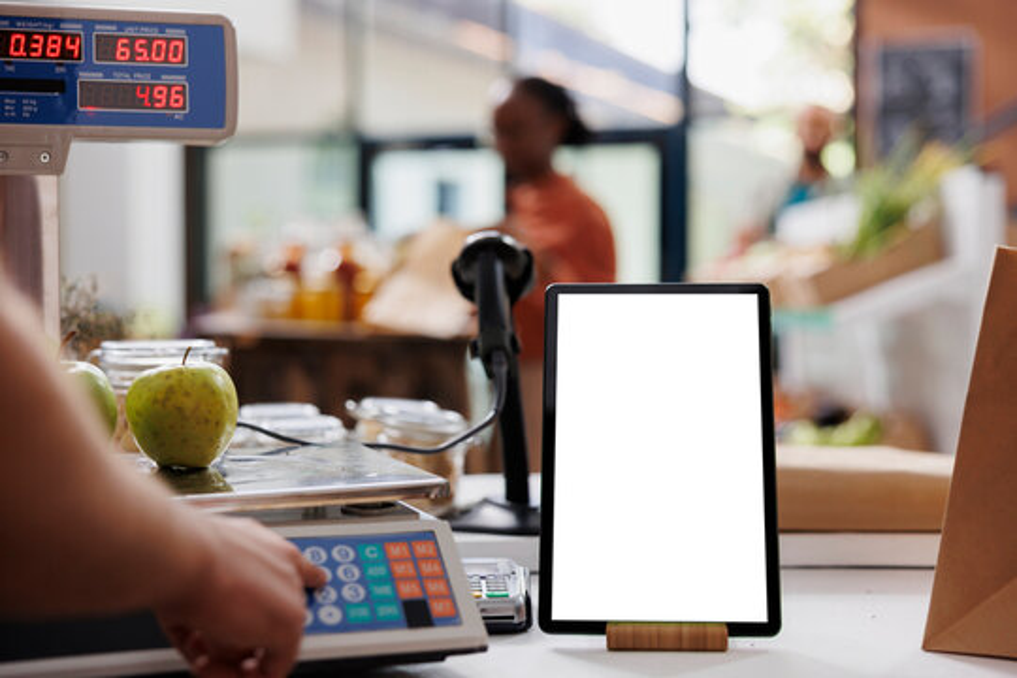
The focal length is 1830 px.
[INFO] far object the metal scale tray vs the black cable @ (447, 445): black cable
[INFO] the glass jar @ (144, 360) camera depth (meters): 1.48
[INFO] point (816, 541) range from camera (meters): 1.52
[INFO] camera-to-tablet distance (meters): 1.32
